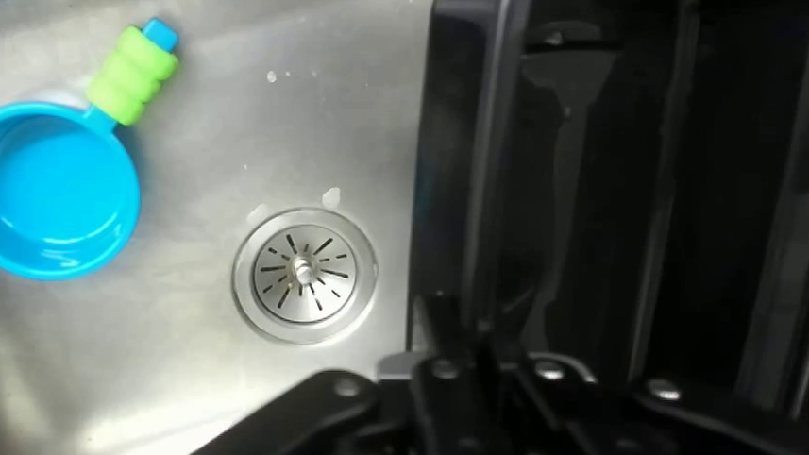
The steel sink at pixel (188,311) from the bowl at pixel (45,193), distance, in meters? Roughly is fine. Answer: The distance is about 0.14 meters.
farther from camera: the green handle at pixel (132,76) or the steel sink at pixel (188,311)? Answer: I think the steel sink.
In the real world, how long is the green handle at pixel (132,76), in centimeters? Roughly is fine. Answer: About 5 centimeters, I think.
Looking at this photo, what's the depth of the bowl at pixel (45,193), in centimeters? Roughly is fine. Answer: 48 centimeters from the camera.
